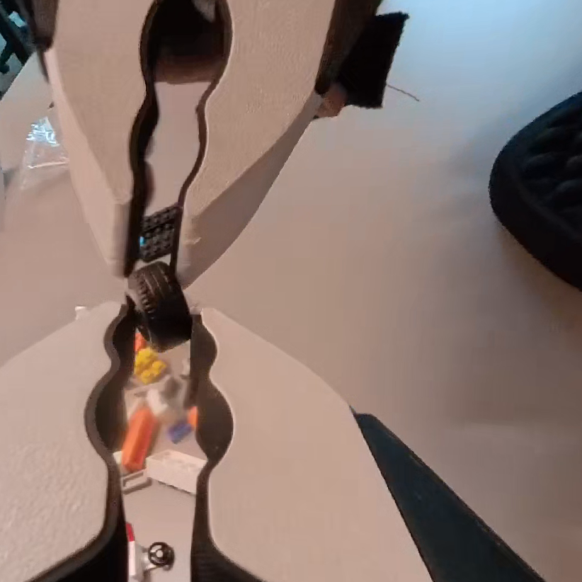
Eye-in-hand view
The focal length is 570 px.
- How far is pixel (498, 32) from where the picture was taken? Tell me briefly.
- From the viewpoint of this photo, pixel (498, 32) is 0.419 meters away.
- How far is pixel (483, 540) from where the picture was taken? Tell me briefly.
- From the viewpoint of this photo, pixel (483, 540) is 0.077 meters away.
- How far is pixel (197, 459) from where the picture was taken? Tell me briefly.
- From the viewpoint of this photo, pixel (197, 459) is 0.258 meters away.
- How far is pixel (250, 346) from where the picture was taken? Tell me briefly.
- From the viewpoint of this photo, pixel (250, 346) is 0.111 meters away.
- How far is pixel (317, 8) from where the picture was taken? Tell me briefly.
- From the viewpoint of this photo, pixel (317, 8) is 0.140 meters away.
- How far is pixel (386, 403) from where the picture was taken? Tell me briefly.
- From the viewpoint of this photo, pixel (386, 403) is 0.258 meters away.
